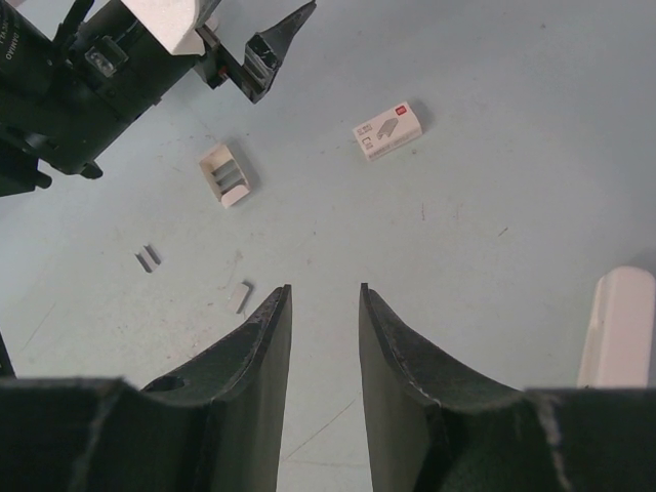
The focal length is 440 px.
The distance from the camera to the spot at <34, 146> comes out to 261 millimetres.
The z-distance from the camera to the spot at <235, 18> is 489 millimetres.
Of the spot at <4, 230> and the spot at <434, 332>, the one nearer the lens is the spot at <434, 332>.
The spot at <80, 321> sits 447 millimetres from the camera.
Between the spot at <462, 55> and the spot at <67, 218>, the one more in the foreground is the spot at <462, 55>.
